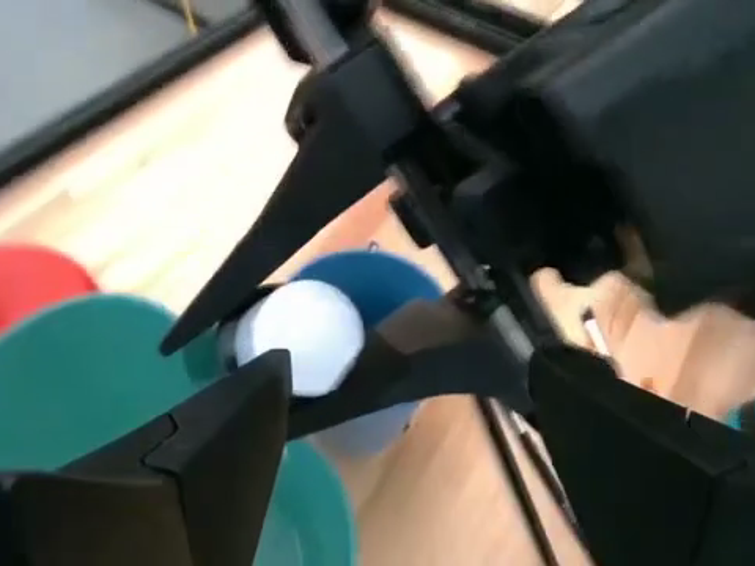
can u tell if the teal bin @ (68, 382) is left or right of gripper
Answer:
Left
How much higher or lower than the tool line is the teal bin, as seen by the wrist camera in centimeters?
Answer:
Down: 7.9 cm
How far should I advance the hand so its fingertips are level with the teal bin in centimeters?
Answer:
12.9 cm
Is the gripper pointing at the blue cup tightly enough, meaning within 2 cm?
Answer:
No
